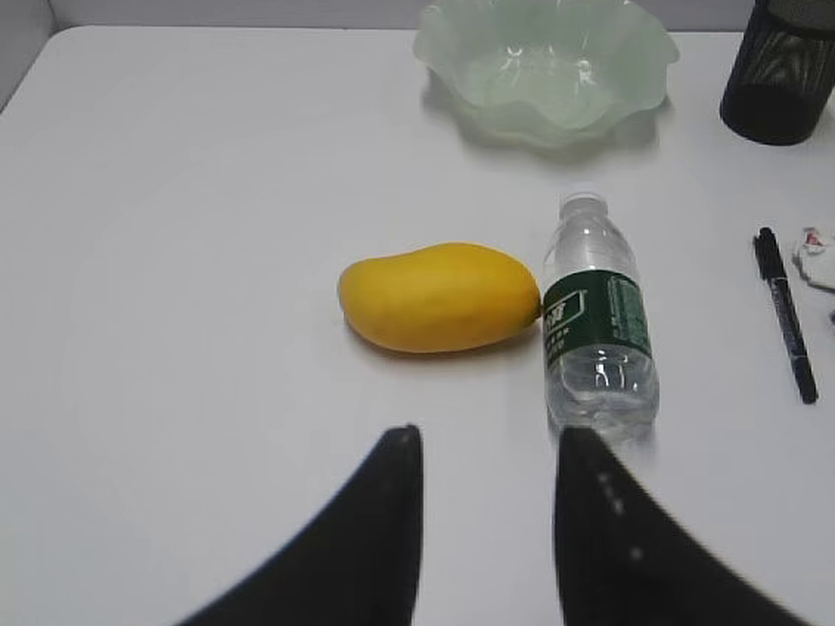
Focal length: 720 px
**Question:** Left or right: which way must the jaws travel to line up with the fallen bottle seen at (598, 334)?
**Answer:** right

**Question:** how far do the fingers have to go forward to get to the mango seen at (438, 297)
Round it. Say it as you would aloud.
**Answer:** twenty-eight centimetres

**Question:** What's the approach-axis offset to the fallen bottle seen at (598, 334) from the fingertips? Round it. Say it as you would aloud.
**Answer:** twenty-five centimetres

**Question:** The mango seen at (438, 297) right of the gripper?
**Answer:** no

